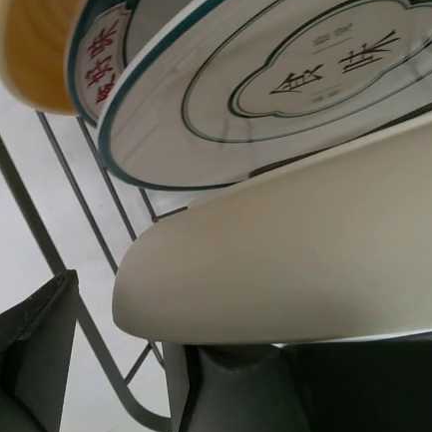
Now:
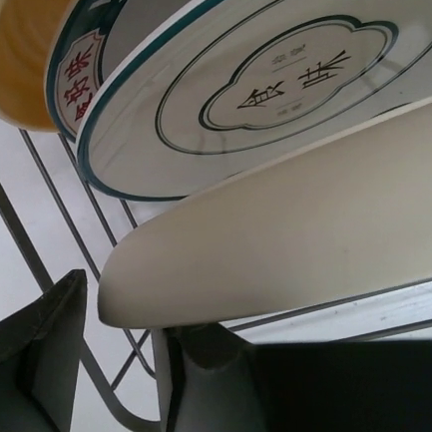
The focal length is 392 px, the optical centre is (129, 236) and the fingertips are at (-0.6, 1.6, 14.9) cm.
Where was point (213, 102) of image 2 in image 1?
[244, 86]
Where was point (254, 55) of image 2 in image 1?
[295, 34]
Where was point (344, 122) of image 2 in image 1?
[383, 113]
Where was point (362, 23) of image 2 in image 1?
out of view
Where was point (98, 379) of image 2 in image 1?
[111, 372]
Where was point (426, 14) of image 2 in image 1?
out of view
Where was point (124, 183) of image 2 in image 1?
[144, 171]
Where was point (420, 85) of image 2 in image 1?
out of view
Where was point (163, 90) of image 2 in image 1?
[192, 72]
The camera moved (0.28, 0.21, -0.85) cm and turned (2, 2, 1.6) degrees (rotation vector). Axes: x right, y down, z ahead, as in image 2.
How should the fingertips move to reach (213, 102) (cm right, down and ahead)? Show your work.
Same point in image 1: (244, 86)
Lens distortion: small, but the point shifts too little to triangulate reliably
Depth ≈ 15.5 cm
Right of the camera = (x - centre x) · depth / focal length = (213 - 129) · 15.5 / 392 = 3.3 cm
Down from the camera = (y - centre y) · depth / focal length = (102 - 236) · 15.5 / 392 = -5.3 cm
Offset = (right, down, depth) - fingertips = (3.3, -5.3, 15.5) - (-0.6, 1.6, 14.9) = (3.9, -6.9, 0.6) cm
Between the fingers? no
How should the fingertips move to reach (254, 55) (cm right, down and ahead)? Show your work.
Same point in image 1: (295, 34)
Lens distortion: small
Corrected for the turn = (295, 34) rotated by (-2, -2, -1.6) degrees = (271, 49)
Disparity in x = 271 - 254 = 17 px
Pixels from centre = 271 - 129 = 142 px
Depth = (focal length · move right - pixels from centre · move ahead) / disparity = (392 · 0.28 - 142 · (-0.85)) / 17 = (109.76 - (-120.7)) / 17 = 230.46 / 17 = 13.6 cm
Right of the camera = (x - centre x) · depth / focal length = (254 - 129) · 13.6 / 392 = 4.3 cm
Down from the camera = (y - centre y) · depth / focal length = (55 - 236) · 13.6 / 392 = -6.3 cm
Offset = (right, down, depth) - fingertips = (4.3, -6.3, 13.6) - (-0.6, 1.6, 14.9) = (4.9, -7.9, -1.3) cm
Between the fingers? no
